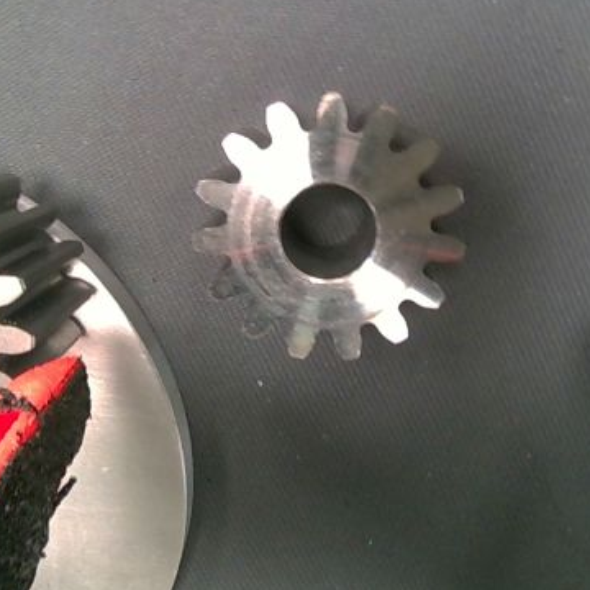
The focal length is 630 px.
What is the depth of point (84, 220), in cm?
12.5
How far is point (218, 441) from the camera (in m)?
0.13
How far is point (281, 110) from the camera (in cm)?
9.6
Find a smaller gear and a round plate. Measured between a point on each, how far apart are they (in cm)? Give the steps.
Smaller gear: at (305, 285), depth ~ 10.0 cm
Round plate: at (120, 526), depth ~ 13.1 cm
Difference across the image ~ 6.7 cm
Depth difference = 13.1 - 10.0 = 3.1 cm
Total distance = sqrt(difference across the image**2 + depth difference**2) = sqrt(6.7**2 + 3.1**2) = 7.4 cm
